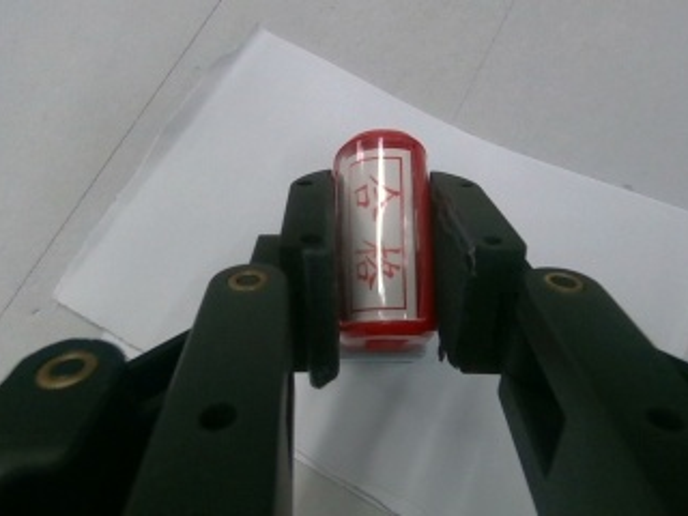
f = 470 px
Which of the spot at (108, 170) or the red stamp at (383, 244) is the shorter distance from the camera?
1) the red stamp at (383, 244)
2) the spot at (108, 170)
1) the red stamp at (383, 244)
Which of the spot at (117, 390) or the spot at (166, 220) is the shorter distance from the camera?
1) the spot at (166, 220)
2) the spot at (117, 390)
2) the spot at (117, 390)
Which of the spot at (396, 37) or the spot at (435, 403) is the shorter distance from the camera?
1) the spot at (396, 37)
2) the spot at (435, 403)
2) the spot at (435, 403)
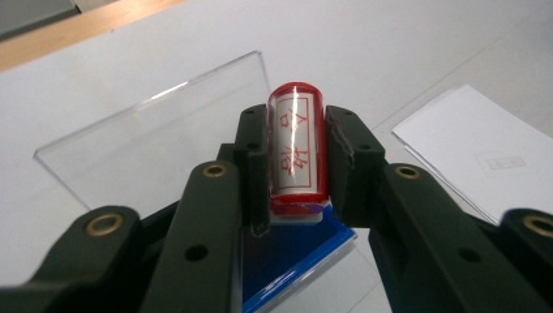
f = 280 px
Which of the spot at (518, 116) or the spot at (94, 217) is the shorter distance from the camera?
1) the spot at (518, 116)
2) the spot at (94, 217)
2) the spot at (94, 217)
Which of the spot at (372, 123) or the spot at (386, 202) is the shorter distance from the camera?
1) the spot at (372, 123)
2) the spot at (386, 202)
2) the spot at (386, 202)
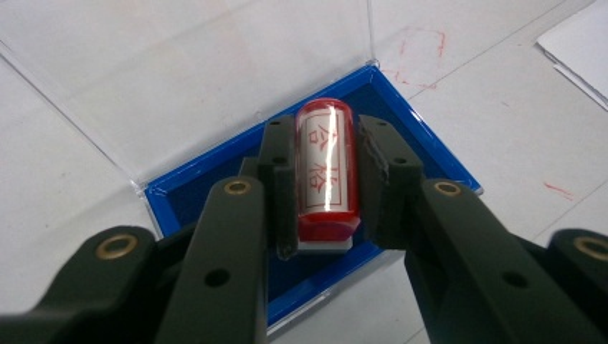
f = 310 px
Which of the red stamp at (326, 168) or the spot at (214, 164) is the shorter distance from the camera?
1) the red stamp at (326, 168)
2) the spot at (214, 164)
1) the red stamp at (326, 168)
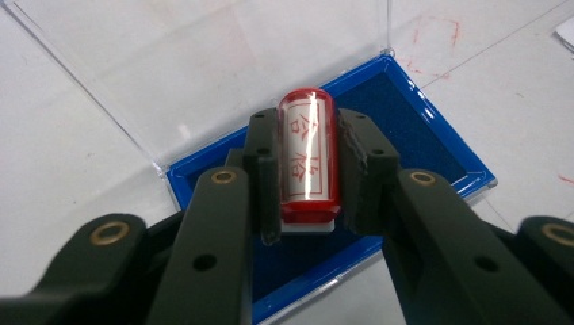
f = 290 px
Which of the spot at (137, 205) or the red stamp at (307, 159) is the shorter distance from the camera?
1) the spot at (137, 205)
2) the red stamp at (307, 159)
2) the red stamp at (307, 159)
